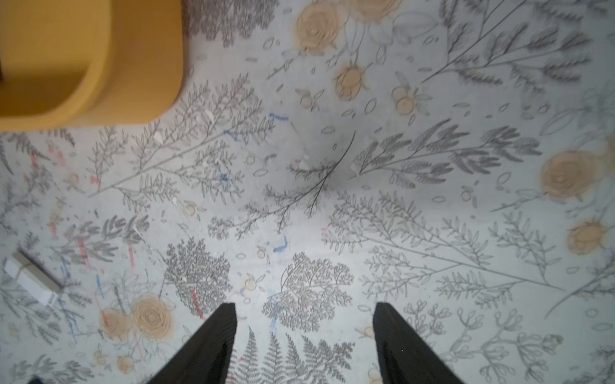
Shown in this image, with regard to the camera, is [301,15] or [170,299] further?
[170,299]

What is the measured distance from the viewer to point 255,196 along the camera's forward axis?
0.16 m

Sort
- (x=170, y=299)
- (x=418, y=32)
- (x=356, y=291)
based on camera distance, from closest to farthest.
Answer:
(x=418, y=32), (x=356, y=291), (x=170, y=299)

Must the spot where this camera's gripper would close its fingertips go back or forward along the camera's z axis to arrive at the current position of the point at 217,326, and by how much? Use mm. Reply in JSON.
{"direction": "back", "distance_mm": 17}

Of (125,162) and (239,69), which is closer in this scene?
(239,69)

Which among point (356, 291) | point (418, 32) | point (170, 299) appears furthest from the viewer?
point (170, 299)

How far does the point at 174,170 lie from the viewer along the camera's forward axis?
168mm

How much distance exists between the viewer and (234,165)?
16.0 centimetres

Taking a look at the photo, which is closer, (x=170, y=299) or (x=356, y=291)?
(x=356, y=291)

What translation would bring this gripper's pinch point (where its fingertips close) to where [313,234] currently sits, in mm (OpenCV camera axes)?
(6, -21, 63)

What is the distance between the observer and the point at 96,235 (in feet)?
0.61

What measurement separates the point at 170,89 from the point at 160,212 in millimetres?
89

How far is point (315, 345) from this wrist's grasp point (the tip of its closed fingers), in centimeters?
9.7

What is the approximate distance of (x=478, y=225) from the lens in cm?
14.2

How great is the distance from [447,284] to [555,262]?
65 millimetres

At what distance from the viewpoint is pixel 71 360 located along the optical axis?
208 mm

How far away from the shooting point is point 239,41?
14.8 centimetres

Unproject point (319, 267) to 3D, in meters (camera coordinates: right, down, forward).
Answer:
(0.011, 0.052, 0.161)

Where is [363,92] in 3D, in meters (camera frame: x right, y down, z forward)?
(0.039, -0.061, 0.141)

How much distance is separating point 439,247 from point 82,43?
29.5 centimetres

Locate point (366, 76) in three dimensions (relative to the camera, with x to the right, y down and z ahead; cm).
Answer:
(4.0, -7.0, 14.0)

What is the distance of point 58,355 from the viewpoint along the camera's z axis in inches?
8.25

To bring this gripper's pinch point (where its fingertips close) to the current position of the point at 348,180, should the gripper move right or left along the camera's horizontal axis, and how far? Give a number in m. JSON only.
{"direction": "right", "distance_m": 0.030}

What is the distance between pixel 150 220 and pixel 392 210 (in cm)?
18.9

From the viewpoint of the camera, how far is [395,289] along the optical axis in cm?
15.5

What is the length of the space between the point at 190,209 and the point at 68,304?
0.16 m

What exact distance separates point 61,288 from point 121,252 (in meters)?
0.08
